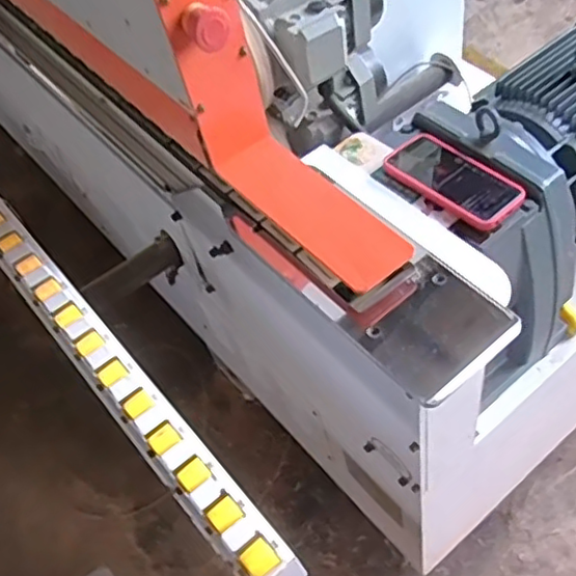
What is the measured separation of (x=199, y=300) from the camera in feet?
4.268

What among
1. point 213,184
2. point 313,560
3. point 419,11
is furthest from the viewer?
point 313,560

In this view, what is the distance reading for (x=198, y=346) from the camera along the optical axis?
165.9 cm

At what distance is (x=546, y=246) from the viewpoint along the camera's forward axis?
30.94 inches

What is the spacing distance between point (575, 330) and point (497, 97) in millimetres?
361

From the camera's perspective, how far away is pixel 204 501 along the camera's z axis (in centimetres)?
57.2

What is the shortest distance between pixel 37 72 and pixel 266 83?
62.8cm

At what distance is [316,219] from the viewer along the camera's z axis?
2.334 ft

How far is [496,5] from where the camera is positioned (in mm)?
2396

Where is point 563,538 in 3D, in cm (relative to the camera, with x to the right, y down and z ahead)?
(60.6, 55.2, 133.2)

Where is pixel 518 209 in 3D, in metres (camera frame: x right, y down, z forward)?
(0.267, -0.091, 0.734)

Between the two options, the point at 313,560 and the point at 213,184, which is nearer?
the point at 213,184

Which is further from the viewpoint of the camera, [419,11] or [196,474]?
[419,11]

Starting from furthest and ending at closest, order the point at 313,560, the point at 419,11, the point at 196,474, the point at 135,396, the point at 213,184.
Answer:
the point at 313,560, the point at 419,11, the point at 213,184, the point at 135,396, the point at 196,474

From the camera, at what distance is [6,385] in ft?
5.710

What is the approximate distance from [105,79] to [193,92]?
26.8 cm

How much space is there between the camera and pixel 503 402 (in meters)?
0.899

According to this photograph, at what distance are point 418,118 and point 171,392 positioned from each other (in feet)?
3.441

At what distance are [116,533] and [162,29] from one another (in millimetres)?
1144

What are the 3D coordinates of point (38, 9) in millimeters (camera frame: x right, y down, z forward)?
(-332, -374, 974)

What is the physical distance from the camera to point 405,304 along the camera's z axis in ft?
2.161

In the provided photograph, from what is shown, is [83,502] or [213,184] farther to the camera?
[83,502]

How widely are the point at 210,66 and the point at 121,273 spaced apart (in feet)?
1.520
